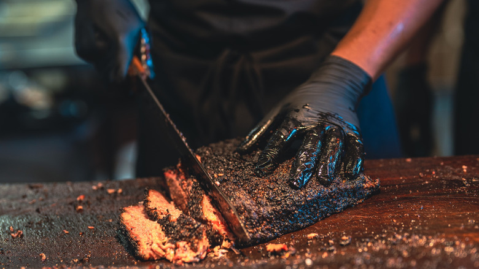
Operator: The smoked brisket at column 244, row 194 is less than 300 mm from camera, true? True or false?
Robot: False
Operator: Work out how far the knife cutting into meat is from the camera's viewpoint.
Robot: 587 mm
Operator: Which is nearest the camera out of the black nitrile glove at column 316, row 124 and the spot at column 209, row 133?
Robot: The black nitrile glove at column 316, row 124
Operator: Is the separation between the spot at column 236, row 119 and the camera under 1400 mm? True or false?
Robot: True
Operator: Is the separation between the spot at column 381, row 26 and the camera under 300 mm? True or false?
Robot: False
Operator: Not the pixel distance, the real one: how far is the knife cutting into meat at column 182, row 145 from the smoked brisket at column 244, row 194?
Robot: 130 mm
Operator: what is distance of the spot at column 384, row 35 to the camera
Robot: 682 mm
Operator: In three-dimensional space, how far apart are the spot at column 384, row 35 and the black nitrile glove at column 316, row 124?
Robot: 230 mm
